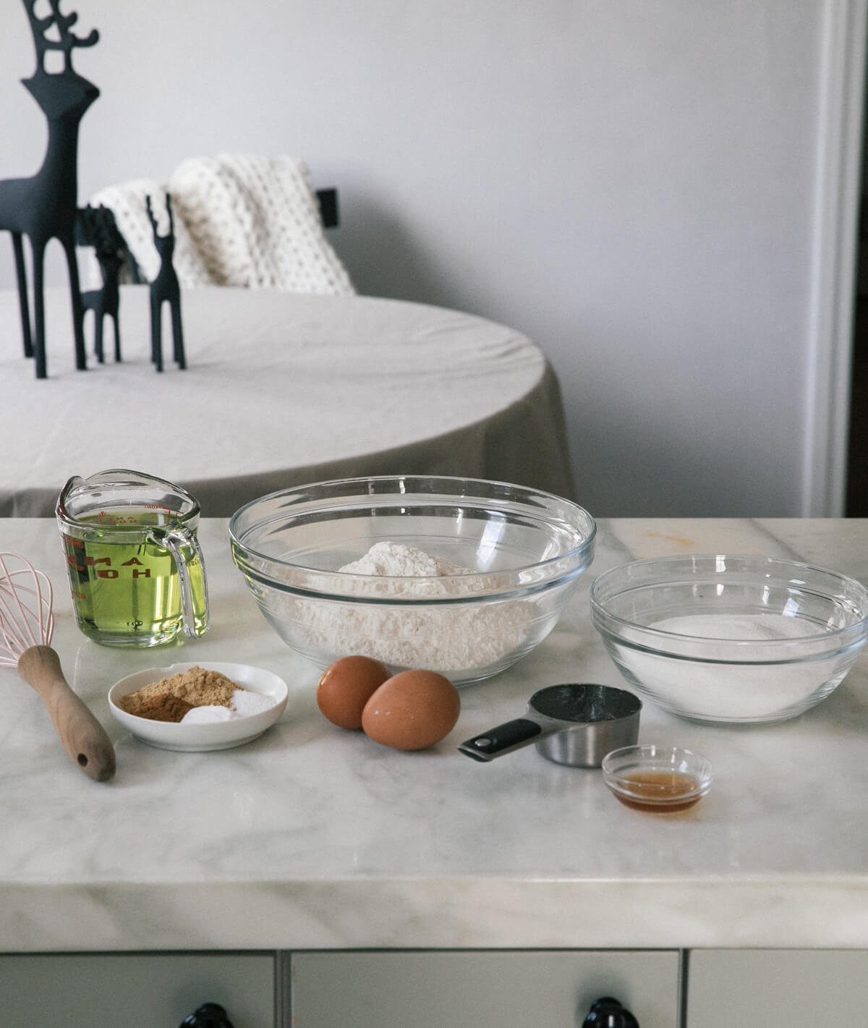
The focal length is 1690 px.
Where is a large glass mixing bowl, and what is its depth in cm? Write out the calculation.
Location: (414, 608)
Endpoints: (236, 564), (578, 574)
Span in pixels = √((578 − 236)² + (574 − 564)²) = 342 px
Real span ≈ 21.0 cm
Distance from the camera = focal length × real span / span in pixels = 1690 × 21.0 / 342 = 103.8 cm
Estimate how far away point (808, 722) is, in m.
0.995
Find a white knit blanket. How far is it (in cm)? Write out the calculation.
Location: (233, 224)
Endpoints: (92, 197), (332, 249)
Span in pixels = √((332 − 92)² + (249 − 197)²) = 246 px
Real span ≈ 48.2 cm
Distance from the camera = focal length × real span / span in pixels = 1690 × 48.2 / 246 = 331.1 cm
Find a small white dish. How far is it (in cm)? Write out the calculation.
Location: (200, 731)
Endpoints: (114, 715), (285, 704)
Span in pixels = √((285 − 114)² + (715 − 704)²) = 171 px
Real span ≈ 9.7 cm
Distance from the camera = focal length × real span / span in pixels = 1690 × 9.7 / 171 = 95.9 cm
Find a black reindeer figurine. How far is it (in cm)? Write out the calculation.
Location: (166, 292)
Endpoints: (161, 370), (166, 195)
Span in pixels = √((166 − 161)² + (370 − 195)²) = 175 px
Real span ≈ 21.9 cm
Distance from the camera = focal length × real span / span in pixels = 1690 × 21.9 / 175 = 211.5 cm
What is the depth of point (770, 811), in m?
0.903
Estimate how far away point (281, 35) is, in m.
3.586
